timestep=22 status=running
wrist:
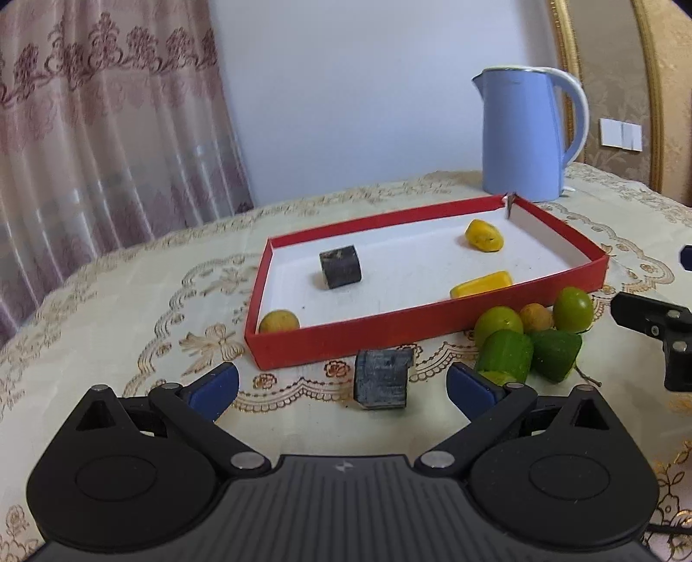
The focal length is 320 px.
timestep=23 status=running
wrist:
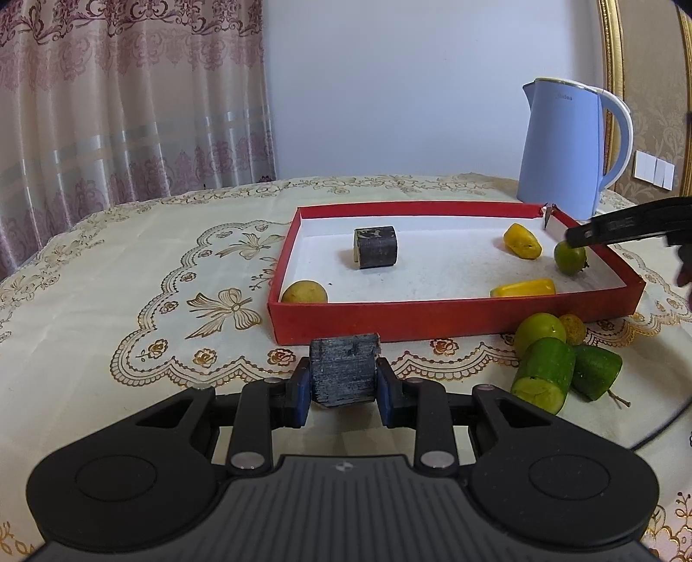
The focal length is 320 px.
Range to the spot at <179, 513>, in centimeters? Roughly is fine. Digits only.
4

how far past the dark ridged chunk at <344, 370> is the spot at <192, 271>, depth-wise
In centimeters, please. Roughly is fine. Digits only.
17

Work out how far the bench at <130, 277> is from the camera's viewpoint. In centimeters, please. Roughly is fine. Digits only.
30

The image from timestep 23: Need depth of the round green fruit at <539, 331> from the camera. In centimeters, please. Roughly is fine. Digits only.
17

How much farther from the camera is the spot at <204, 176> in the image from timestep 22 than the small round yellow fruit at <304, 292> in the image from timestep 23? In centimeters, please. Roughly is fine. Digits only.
93

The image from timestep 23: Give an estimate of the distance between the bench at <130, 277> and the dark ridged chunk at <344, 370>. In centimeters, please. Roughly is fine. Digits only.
29

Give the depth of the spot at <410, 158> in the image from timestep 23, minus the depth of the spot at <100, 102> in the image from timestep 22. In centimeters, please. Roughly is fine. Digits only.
52

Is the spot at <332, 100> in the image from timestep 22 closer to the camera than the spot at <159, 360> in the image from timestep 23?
nope

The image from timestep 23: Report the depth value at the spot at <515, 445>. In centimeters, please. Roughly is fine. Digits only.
6

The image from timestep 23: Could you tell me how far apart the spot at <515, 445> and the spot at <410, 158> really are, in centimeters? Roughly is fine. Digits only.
124

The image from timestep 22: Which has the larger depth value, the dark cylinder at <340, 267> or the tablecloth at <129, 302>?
tablecloth

